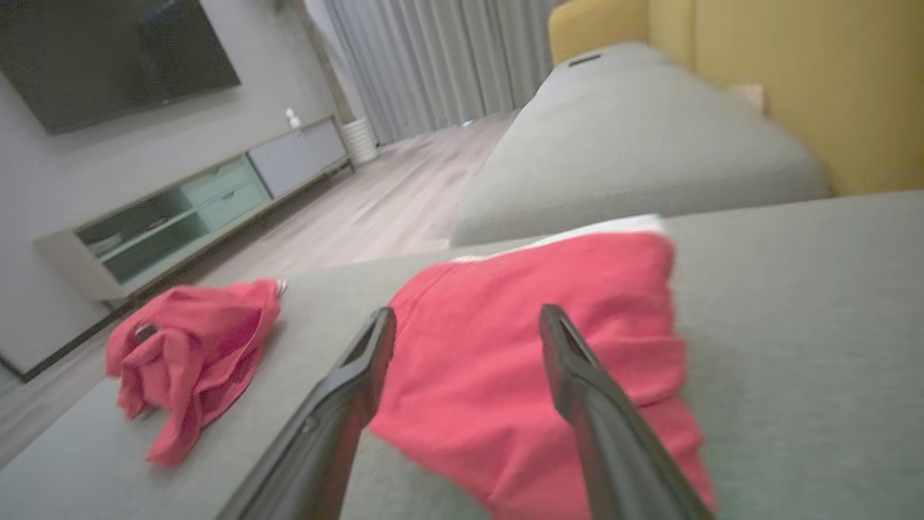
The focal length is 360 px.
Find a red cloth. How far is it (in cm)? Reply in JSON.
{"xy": [184, 373], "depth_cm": 27.8}
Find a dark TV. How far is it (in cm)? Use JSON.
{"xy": [104, 58], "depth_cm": 167.9}
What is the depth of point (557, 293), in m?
0.186
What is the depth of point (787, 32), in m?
0.555
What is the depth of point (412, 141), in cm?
360.1
